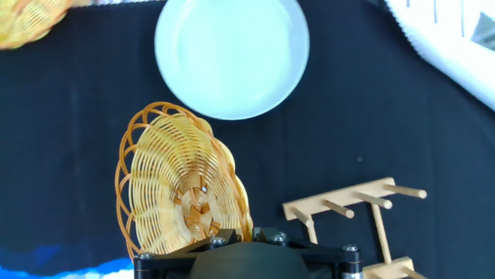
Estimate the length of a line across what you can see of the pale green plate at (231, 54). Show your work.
Actual size ≈ 19.7 cm
Edges: (156, 60), (307, 60)
Size in the image = 307 - 156 = 151 px
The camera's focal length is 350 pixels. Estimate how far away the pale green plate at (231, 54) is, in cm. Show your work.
Distance = focal length · actual size / size in the image = 350 · 19.7 / 151 = 45.7 cm
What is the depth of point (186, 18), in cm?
46.8
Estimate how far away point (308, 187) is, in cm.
48.8
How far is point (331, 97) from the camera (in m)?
0.49
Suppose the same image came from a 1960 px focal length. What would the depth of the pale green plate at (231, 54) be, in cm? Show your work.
Distance = focal length · actual size / size in the image = 1960 · 19.7 / 151 = 255.7 cm
